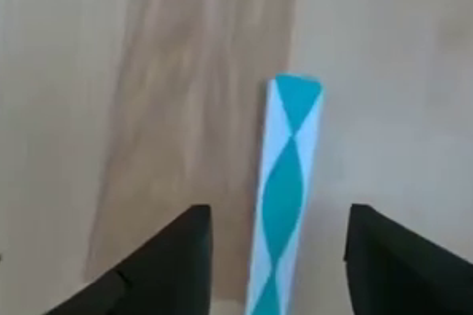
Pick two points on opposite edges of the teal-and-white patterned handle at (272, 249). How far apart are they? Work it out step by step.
Physical size ~ 1.2 cm
Endpoints: (252, 247), (296, 252)
Size in the image = sqrt((296 - 252)**2 + (252 - 247)**2) = 44 px
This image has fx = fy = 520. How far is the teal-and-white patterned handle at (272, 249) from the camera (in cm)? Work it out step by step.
Depth = focal length * physical size / size in the image = 520 * 1.2 / 44 = 14.2 cm
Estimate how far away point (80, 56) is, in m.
0.139
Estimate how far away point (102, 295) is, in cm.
6.6
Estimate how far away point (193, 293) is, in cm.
8.1
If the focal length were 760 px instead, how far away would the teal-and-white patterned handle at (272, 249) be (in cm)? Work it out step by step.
Depth = focal length * physical size / size in the image = 760 * 1.2 / 44 = 20.7 cm
